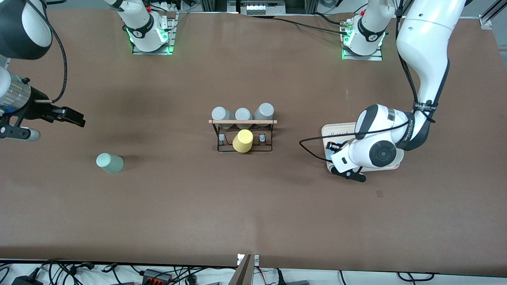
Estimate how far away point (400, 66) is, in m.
1.242
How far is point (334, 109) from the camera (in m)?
1.167
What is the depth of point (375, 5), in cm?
101.0
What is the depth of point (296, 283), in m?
0.947
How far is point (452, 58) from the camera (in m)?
1.259
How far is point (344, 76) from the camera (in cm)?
121.9
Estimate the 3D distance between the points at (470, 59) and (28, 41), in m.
1.683
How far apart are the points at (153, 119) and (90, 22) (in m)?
0.666
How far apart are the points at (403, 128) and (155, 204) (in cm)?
91.0
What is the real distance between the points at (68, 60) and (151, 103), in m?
0.489
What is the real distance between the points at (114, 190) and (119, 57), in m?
0.655
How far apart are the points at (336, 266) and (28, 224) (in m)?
1.200
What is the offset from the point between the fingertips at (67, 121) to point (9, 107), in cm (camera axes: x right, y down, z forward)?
2.4, -1.3, -20.2
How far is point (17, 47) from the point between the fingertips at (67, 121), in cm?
31.3
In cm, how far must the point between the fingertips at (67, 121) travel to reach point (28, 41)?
31.9
